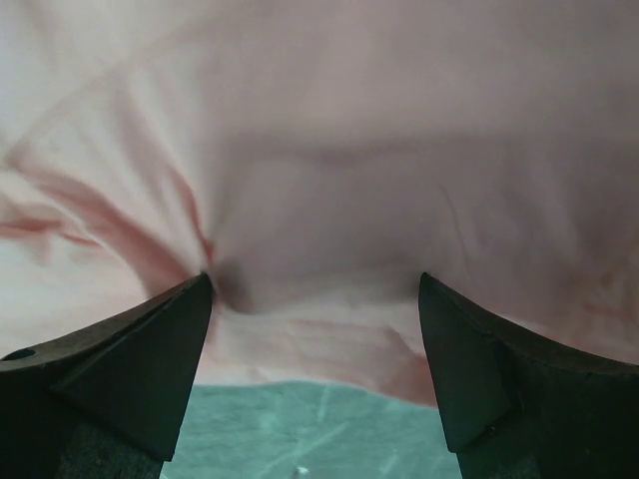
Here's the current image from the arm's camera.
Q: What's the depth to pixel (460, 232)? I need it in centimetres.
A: About 14.2 cm.
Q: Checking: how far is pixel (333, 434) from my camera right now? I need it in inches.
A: 8.3 in from the camera.
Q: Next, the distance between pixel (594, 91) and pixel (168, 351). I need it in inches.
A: Estimated: 5.7 in.
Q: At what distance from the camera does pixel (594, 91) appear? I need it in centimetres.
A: Its depth is about 11.5 cm.
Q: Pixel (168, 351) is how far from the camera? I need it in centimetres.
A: About 10.9 cm from the camera.
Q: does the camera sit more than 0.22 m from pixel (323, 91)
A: no
